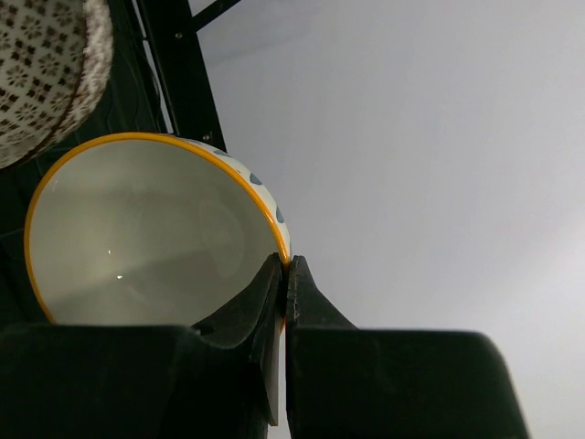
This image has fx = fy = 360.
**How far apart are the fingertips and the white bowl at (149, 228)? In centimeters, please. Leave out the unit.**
7

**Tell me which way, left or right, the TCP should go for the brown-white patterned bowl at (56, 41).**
left

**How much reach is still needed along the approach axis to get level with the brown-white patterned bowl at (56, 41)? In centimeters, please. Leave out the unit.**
8

